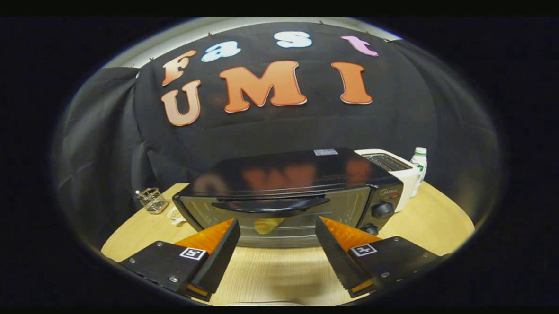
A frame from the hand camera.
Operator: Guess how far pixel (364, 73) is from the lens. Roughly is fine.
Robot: Approx. 59 centimeters
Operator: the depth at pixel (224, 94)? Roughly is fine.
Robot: Approx. 70 centimeters
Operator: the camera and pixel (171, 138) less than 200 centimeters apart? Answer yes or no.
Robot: Yes
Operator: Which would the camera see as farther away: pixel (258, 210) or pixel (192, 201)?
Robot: Pixel (192, 201)
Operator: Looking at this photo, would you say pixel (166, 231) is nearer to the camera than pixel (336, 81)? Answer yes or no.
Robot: Yes
